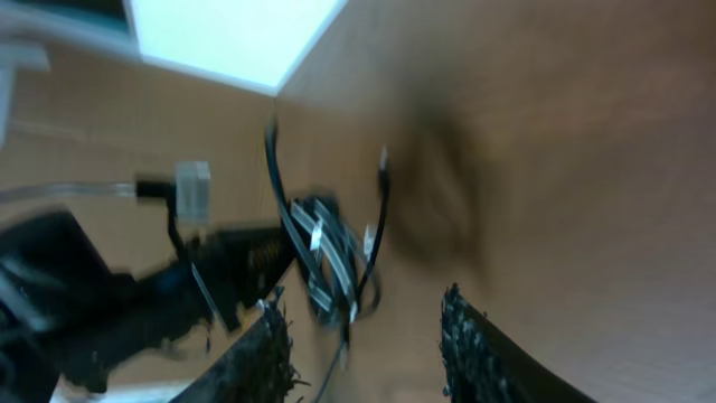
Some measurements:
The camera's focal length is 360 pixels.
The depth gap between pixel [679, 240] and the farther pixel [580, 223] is 4.3 cm.
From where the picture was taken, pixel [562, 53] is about 23.2 cm away.
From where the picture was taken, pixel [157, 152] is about 90.6 cm away.
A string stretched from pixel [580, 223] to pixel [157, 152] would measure 94.7 cm.
